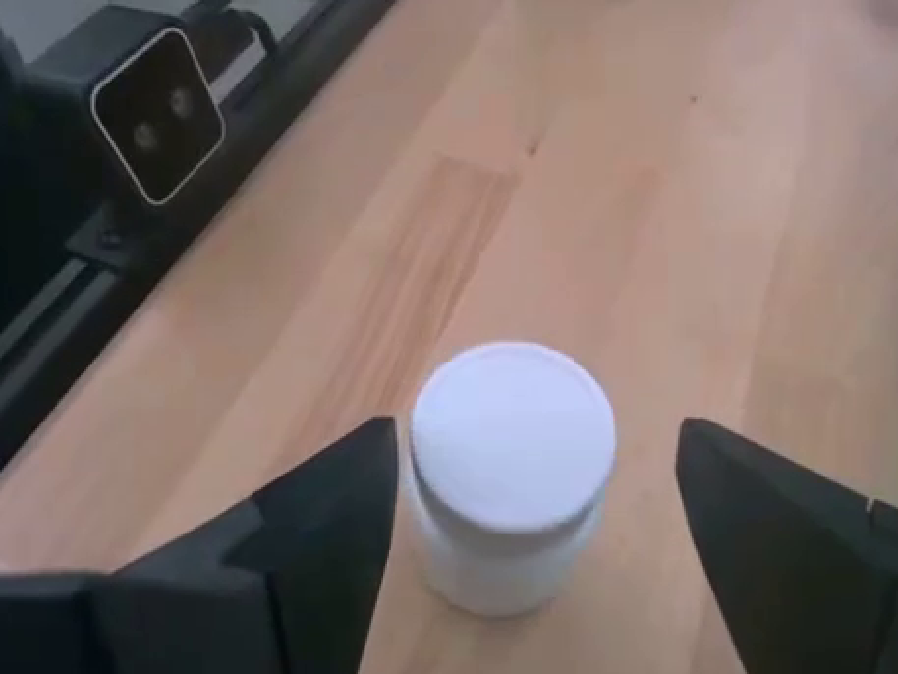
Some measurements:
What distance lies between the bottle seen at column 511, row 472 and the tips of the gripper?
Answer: 0.3 inches
